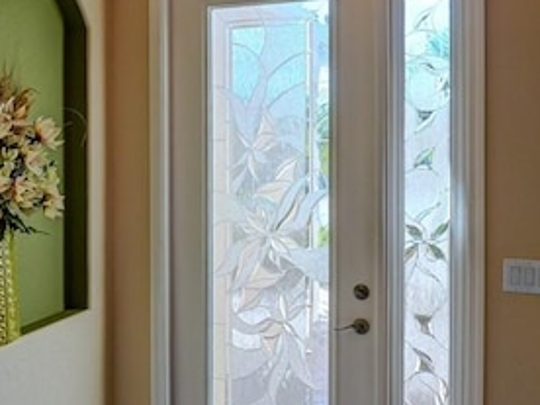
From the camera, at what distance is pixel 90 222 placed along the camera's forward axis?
99.3 inches

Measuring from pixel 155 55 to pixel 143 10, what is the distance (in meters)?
0.20

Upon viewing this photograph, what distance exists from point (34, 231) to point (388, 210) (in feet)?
4.16

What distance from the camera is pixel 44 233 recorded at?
2.37 m

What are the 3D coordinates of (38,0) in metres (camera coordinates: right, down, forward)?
(-0.87, -0.76, 2.30)

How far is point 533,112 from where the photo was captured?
2.26 metres

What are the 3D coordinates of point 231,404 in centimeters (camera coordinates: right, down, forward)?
(-17, 83, 265)

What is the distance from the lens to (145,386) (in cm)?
266

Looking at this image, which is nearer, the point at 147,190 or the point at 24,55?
the point at 24,55

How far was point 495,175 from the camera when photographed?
7.55 ft

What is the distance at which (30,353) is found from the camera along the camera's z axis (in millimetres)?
2141

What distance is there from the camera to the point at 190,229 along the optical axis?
8.61 feet

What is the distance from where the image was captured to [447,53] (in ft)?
7.76

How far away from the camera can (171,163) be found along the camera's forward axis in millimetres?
2624

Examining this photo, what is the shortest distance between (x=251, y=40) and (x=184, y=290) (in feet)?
3.48

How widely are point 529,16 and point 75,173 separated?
68.6 inches

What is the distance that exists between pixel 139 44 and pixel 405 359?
5.32 ft

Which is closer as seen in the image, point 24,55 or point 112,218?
point 24,55

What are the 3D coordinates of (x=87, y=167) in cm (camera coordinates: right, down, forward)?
(-74, -14, 249)

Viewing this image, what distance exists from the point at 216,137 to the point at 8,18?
0.92 metres
